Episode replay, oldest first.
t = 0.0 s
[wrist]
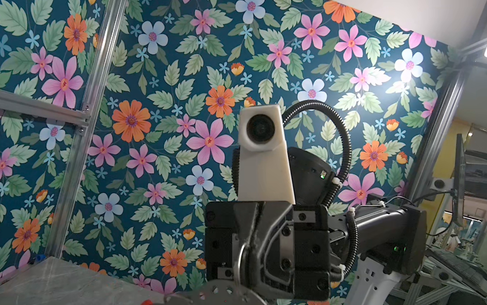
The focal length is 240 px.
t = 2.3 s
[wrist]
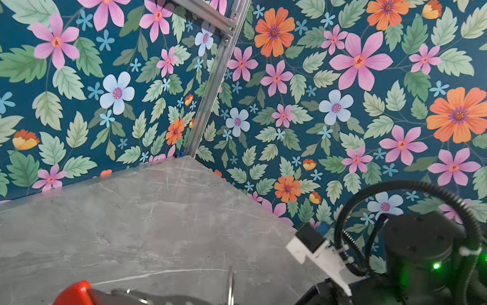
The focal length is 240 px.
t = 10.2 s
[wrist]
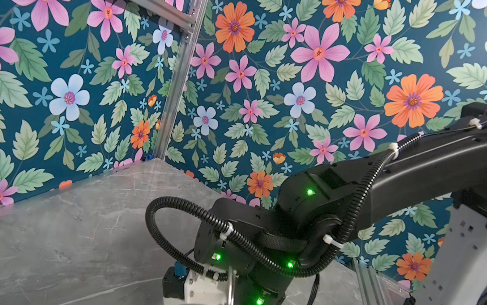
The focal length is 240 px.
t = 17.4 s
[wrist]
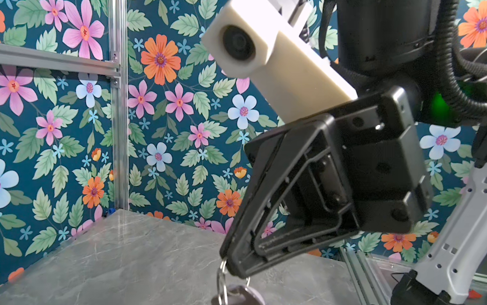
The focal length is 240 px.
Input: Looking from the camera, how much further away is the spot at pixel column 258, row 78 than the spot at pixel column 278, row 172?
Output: Something like 3.0 centimeters.
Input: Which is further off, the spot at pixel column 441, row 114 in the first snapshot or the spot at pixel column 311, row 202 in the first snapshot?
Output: The spot at pixel column 441, row 114 in the first snapshot, by depth.
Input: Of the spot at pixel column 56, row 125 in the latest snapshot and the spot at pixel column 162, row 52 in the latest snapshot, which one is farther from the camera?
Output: The spot at pixel column 162, row 52 in the latest snapshot is the more distant one.
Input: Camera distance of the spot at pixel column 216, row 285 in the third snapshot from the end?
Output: Approximately 42.3 centimeters.
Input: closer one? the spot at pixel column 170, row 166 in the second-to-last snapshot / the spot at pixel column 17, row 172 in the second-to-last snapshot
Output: I'd say the spot at pixel column 17, row 172 in the second-to-last snapshot.
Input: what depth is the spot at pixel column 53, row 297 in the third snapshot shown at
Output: The camera is 30.8 centimeters from the spot at pixel column 53, row 297 in the third snapshot shown.
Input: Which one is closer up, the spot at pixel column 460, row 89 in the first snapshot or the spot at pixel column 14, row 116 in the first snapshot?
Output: The spot at pixel column 14, row 116 in the first snapshot, I think.
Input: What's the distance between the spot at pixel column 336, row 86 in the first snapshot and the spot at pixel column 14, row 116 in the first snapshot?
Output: Roughly 82.6 centimeters.
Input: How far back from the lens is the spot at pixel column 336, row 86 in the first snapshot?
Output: It's 78.5 centimeters away.
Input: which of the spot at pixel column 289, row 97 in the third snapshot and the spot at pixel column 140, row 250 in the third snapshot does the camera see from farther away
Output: The spot at pixel column 289, row 97 in the third snapshot is the more distant one.
